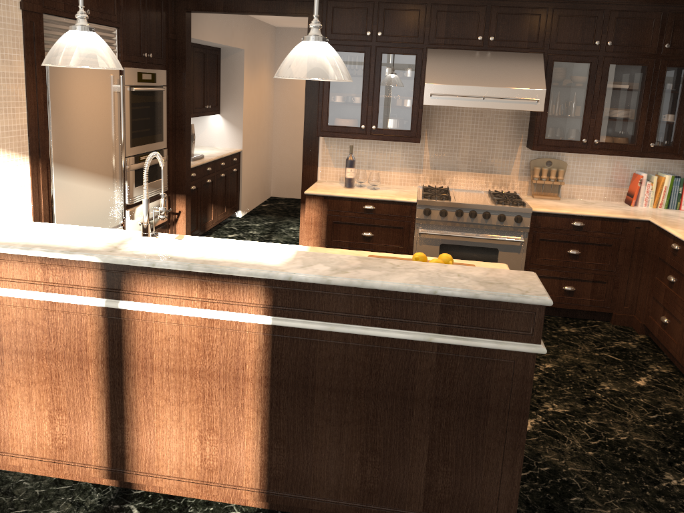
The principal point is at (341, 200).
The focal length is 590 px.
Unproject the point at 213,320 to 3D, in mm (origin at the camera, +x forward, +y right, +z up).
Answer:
(2306, -503, -467)

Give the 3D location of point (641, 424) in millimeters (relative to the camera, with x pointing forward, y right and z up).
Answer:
(3337, 1695, -1266)

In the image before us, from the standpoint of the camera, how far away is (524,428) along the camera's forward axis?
87.0 inches

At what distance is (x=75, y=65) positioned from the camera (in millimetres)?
2333

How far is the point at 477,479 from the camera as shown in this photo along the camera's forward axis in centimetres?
228

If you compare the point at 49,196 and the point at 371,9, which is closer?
the point at 49,196

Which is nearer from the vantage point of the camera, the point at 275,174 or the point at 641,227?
the point at 641,227

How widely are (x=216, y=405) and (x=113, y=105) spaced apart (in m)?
2.89

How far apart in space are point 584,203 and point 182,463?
3.91m

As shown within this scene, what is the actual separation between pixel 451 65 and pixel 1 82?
3182 millimetres

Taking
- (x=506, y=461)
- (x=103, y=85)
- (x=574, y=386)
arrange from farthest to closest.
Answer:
(x=103, y=85)
(x=574, y=386)
(x=506, y=461)

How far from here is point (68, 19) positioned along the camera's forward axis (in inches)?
153

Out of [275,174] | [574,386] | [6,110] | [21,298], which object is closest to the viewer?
[21,298]

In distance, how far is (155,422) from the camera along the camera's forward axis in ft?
8.00

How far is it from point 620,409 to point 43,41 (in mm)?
4126

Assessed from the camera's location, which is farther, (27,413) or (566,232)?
(566,232)

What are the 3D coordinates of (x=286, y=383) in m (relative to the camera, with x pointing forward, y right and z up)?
(2.32, -0.22, -0.72)

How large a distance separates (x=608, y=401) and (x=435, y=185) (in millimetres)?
2400

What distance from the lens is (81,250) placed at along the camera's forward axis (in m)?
2.35

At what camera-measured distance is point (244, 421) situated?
2.38m

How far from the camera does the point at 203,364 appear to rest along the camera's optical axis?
236cm

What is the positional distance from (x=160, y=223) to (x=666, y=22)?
180 inches

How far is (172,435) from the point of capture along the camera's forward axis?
2440mm
